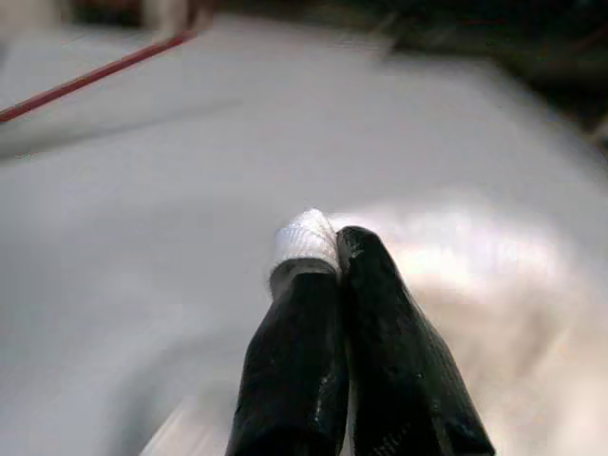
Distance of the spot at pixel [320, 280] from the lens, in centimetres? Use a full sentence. The camera is separated from the spot at pixel [320, 280] by 7.3 centimetres.
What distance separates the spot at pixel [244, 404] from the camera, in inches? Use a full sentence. Looking through the camera, the spot at pixel [244, 404] is about 2.3 inches away.
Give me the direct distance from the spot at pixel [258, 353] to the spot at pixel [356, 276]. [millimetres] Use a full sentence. The 3D distance between the spot at pixel [258, 353] and the spot at pixel [356, 276] comes to 24 millimetres.
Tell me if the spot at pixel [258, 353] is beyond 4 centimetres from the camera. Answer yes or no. yes
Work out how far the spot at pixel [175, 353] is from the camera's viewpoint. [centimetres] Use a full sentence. The camera is separated from the spot at pixel [175, 353] by 24.2 centimetres.
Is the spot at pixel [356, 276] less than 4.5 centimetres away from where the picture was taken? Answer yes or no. no
